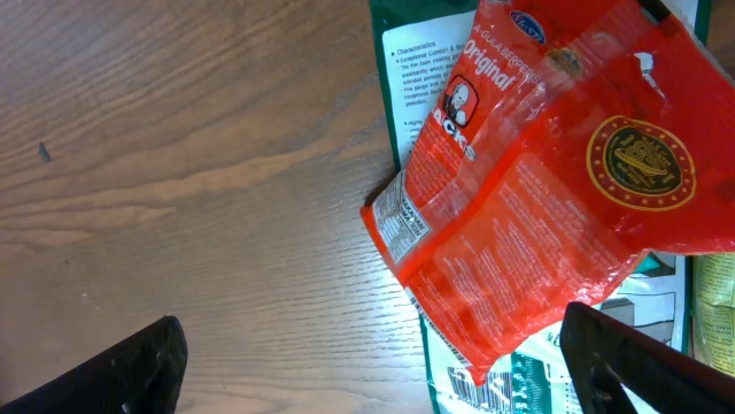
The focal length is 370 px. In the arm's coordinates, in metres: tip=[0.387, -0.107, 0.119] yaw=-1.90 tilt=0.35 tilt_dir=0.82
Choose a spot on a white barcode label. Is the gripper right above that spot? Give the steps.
White barcode label: pixel (402, 224)
Going straight down, the gripper lands at: (416, 243)
Error right in the picture ≈ -0.008 m
Error up in the picture ≈ 0.006 m
Picture right, in the arm's axes = (cos(yaw), sin(yaw)) = (cos(-1.90), sin(-1.90)) = (-0.323, -0.946)
Picture up, in the arm's axes = (-sin(yaw), cos(yaw)) = (0.946, -0.323)
Move = error right × picture right + error up × picture up = -0.008 × (-0.323, -0.946) + 0.006 × (0.946, -0.323) = (0.008, 0.006) m
New position = tip + move = (0.387, -0.107) + (0.008, 0.006) = (0.395, -0.101) m
Distance to move = √(0.008² + 0.006²) = 0.010 m
Lined up (within 0.02 m)? 0.010 < 0.02, so yes
